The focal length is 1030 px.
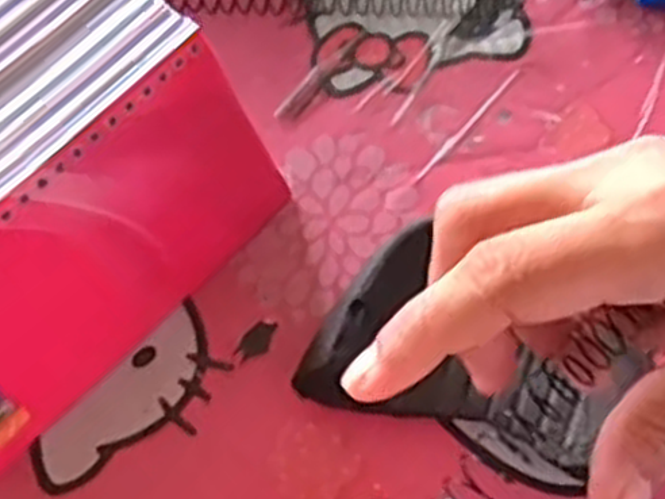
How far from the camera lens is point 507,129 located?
36.1cm

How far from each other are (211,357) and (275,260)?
0.04 m

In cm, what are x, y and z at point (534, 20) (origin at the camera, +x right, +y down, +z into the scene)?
(7.5, -8.5, 37.8)

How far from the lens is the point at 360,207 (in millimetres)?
355

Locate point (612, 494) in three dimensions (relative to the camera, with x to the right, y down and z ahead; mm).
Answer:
(61, 53, 226)

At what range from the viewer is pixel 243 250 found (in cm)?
35.3

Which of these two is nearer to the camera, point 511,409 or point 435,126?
point 511,409

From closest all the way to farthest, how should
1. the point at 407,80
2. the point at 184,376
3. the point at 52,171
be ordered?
the point at 52,171, the point at 184,376, the point at 407,80

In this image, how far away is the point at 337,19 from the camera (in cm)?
38.5

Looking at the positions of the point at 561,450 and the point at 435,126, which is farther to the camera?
the point at 435,126

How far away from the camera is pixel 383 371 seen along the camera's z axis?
22.4 cm

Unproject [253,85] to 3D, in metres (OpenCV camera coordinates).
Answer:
(-0.029, -0.060, 0.378)

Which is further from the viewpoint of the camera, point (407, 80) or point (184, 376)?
point (407, 80)

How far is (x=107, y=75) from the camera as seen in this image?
0.969 ft

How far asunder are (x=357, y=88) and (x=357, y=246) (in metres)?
0.06

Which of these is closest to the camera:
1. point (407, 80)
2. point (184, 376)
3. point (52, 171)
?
point (52, 171)

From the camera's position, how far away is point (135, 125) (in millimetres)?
298

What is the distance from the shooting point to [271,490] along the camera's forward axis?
0.32m

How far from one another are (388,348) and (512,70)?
0.18 m

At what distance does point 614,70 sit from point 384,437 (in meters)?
0.15

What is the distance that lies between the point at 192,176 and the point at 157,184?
0.042ft

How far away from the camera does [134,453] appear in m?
0.33
